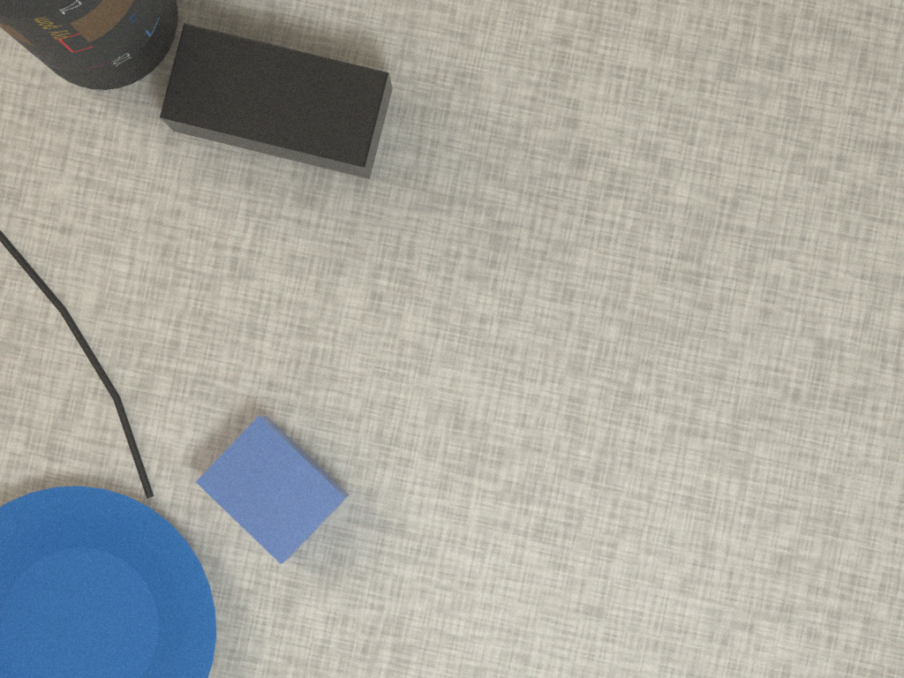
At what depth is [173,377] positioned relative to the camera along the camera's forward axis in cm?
83.8

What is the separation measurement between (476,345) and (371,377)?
0.055 m

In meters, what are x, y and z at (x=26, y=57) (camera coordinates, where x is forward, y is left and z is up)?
(0.847, 0.216, 0.143)

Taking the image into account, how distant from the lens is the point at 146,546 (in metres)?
0.822

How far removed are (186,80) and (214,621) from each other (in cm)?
26.2

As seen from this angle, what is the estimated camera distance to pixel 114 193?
0.843 metres

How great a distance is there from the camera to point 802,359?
834mm

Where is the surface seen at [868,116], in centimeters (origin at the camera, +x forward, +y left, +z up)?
(84.0, -20.9, 11.2)

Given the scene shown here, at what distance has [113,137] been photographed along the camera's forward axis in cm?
84.4

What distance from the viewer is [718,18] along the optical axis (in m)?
0.843

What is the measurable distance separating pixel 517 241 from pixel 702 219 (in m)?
0.093

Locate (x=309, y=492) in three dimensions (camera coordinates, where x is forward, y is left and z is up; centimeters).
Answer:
(80.3, 6.9, -7.4)

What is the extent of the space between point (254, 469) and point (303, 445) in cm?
3.8

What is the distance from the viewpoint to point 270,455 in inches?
31.66

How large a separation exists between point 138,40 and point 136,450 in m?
0.202

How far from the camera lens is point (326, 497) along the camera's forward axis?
803mm

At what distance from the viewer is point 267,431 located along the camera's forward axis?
0.805m

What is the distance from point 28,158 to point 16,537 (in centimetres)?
19.0
